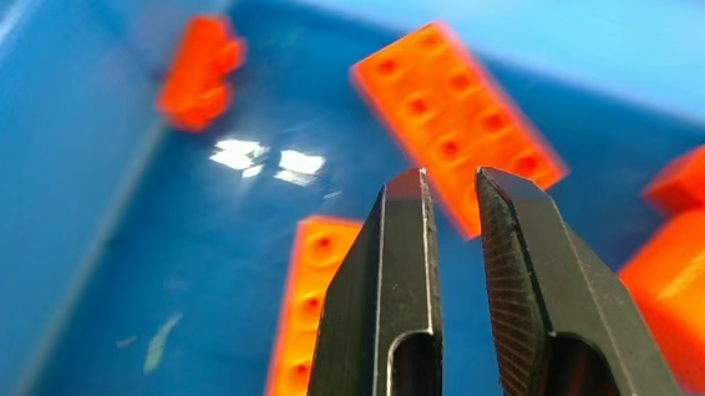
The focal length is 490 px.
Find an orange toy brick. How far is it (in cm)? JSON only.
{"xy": [430, 94], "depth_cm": 14.8}
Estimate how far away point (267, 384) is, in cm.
12.7
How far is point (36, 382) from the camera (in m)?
0.12
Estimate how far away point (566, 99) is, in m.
0.17
